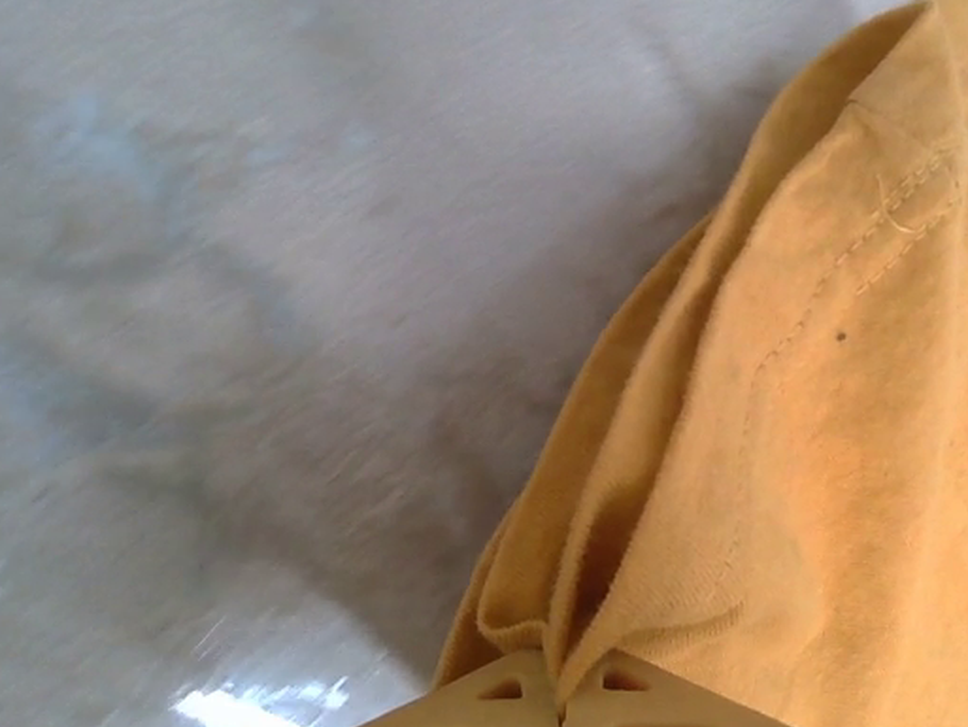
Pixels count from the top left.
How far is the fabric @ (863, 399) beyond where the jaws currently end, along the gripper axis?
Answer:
The approach depth from the fingertips to the fabric @ (863, 399) is about 0.050 m.
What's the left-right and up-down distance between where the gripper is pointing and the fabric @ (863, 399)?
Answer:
To center the fabric @ (863, 399) on the tool axis, the gripper moves 0.054 m right and 0.017 m up.
